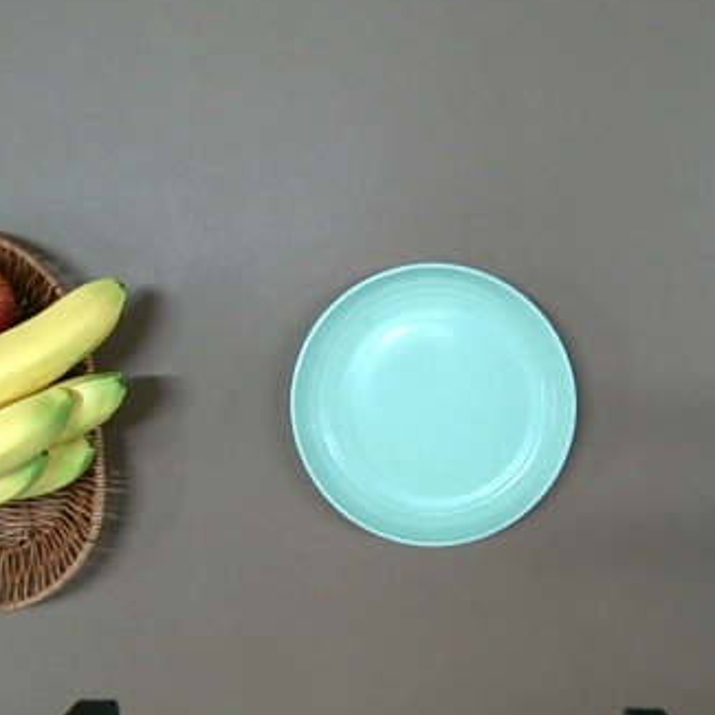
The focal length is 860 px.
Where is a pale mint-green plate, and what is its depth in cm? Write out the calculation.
Position in the image: (434, 379)
Edge pixels: (291, 404), (575, 404)
Span in pixels = 575 − 291 = 284 px
True span ≈ 19.9 cm
Depth = focal length × true span ÷ span in pixels = 860 × 19.9 ÷ 284 = 60.3 cm
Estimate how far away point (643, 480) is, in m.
0.623
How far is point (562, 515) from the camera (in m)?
0.629
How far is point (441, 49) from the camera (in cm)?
58.0
